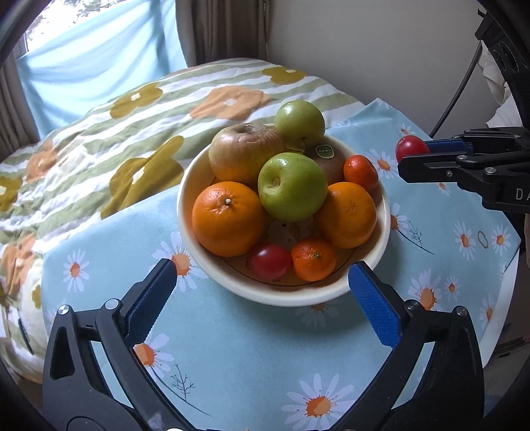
The small red tomato is approximately three centimetres in width.
For the cream bowl versus the light-blue daisy tablecloth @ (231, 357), the deeper object is the cream bowl.
The small red tomato is at a depth of fifteen centimetres.
From the look of it, the brownish apple is sixteen centimetres from the camera.
Straight-line distance, the cream bowl @ (384, 212) to the brownish apple @ (243, 149): fourteen centimetres.
